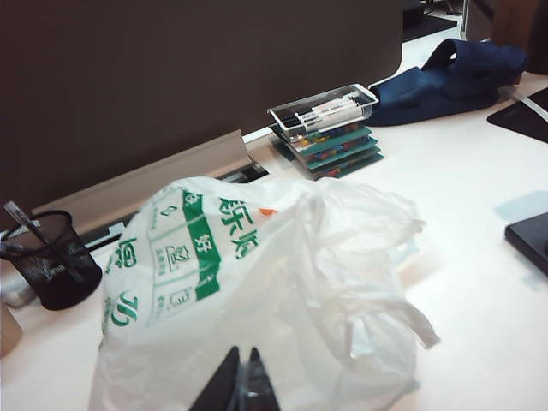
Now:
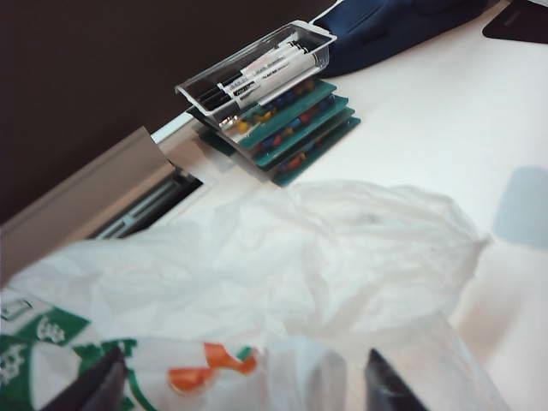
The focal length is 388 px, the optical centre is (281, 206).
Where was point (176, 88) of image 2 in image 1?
[268, 110]
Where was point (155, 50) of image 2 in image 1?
[260, 83]
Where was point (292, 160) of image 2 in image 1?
[331, 171]
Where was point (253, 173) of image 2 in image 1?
[303, 173]
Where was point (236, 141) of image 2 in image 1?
[298, 150]
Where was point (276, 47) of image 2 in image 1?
[340, 98]
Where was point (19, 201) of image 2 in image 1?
[152, 157]
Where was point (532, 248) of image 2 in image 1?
[457, 244]
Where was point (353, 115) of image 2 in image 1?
[378, 152]
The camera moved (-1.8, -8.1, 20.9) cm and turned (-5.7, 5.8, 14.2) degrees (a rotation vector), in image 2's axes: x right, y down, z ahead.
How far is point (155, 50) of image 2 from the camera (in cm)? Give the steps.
Match in image 1: (260, 83)
Lens distortion: small
Without the rotation = (260, 83) rotated by (5.7, -5.8, -14.2) degrees = (183, 52)
Shift in x = 183 − 155 = 28 px
Pixels from centre = 183 − 281 = -98 px
Depth = (focal length × move right − pixels from centre × move ahead) ÷ shift = (388 × (-1.8) − (-98) × 20.9) ÷ 28 = (-698.4 − (-2048.2)) ÷ 28 = 1349.8 ÷ 28 = 48.2 cm
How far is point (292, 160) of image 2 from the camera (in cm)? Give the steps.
Match in image 1: (331, 171)
Lens distortion: small
Without the rotation = (331, 171) rotated by (5.7, -5.8, -14.2) degrees = (277, 126)
Shift in y = 126 − 160 = -34 px
Pixels from centre = 126 − 206 = -80 px
Depth = (focal length × move down − pixels from centre × move ahead) ÷ shift = (388 × (-8.1) − (-80) × 20.9) ÷ (-34) = (-3142.8 − (-1672)) ÷ (-34) = -1470.8 ÷ (-34) = 43.3 cm
